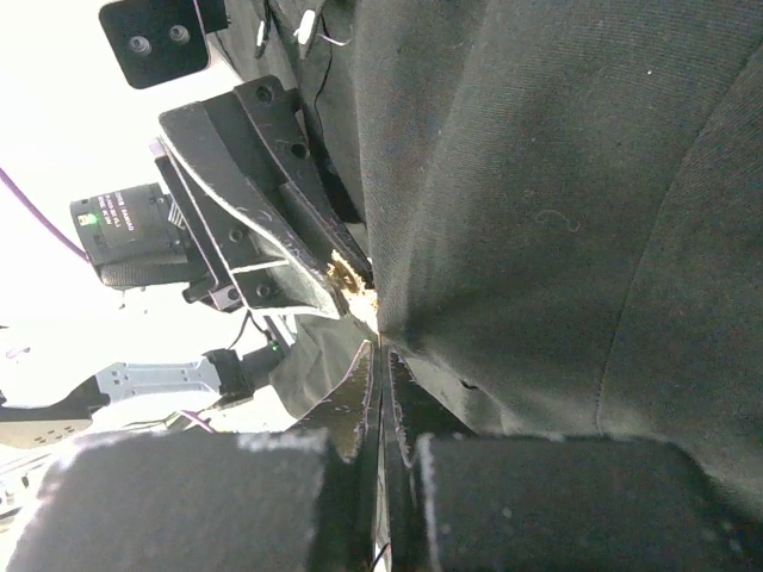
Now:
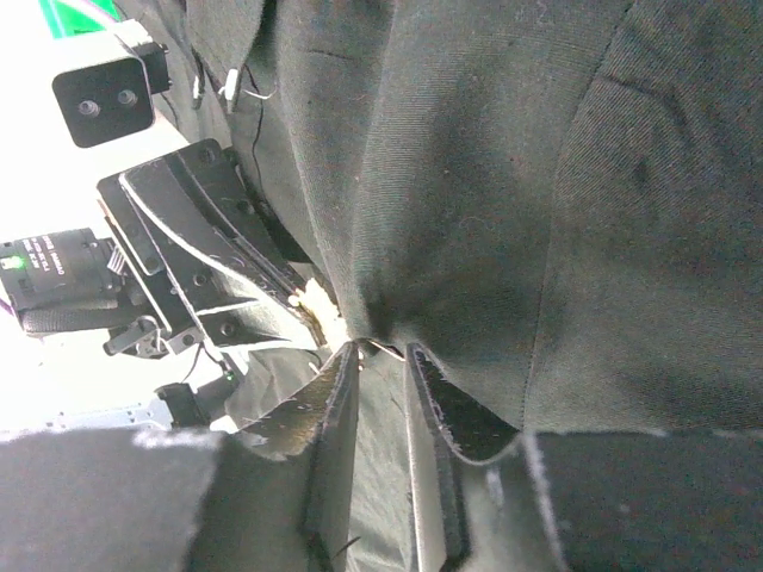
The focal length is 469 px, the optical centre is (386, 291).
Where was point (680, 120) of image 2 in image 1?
out of view
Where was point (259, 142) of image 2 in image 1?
[322, 94]
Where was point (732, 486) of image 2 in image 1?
on the gripper
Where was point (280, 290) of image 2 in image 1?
moved
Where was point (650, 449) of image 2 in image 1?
on the gripper
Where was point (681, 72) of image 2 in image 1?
out of view
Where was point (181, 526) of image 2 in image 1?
on the gripper
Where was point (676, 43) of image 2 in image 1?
out of view
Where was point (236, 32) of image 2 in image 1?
out of view
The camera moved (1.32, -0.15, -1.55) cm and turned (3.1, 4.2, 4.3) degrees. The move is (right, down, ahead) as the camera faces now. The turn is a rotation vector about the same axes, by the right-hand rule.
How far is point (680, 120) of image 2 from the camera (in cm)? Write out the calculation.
Match in image 1: out of view, so can't triangulate
Estimated depth ≈ 8.8 cm
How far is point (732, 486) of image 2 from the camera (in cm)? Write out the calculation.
Match in image 1: it moves with the camera, so can't triangulate
Estimated depth ≈ 3.2 cm
